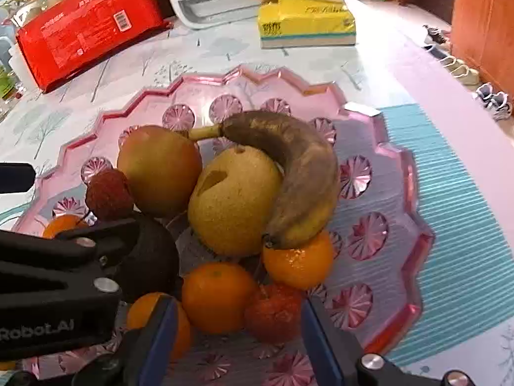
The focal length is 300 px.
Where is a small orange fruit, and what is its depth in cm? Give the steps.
Location: (302, 268)
Edge pixels: (268, 273), (333, 254)
Span in pixels = sqrt((333 - 268)**2 + (273 - 254)**2) = 68 px
Actual span ~ 3.6 cm
Distance = focal length * actual span / span in pixels = 300 * 3.6 / 68 = 15.9 cm
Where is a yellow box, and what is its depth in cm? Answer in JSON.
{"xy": [288, 22], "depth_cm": 33.0}
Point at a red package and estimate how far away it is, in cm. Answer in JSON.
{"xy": [114, 11], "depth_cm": 43.6}
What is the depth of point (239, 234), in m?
0.171
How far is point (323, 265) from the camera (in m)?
0.151
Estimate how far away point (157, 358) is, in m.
0.085
